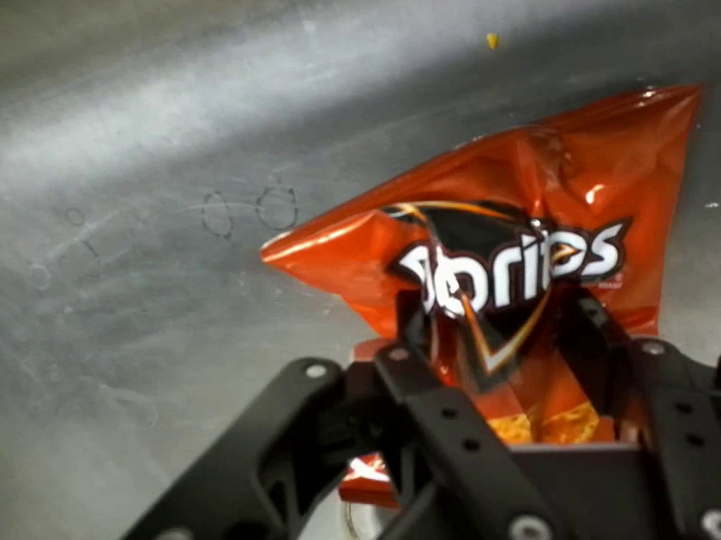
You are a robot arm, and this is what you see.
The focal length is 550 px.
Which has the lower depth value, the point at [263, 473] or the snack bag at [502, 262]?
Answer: The point at [263, 473].
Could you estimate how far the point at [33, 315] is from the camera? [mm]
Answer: 234 millimeters.
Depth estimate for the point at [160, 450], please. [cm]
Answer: 26.9 centimeters.
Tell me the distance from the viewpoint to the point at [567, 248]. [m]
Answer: 0.148 meters.
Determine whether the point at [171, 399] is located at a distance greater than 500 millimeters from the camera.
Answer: Nope.
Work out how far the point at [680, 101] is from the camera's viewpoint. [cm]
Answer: 14.6 centimeters.
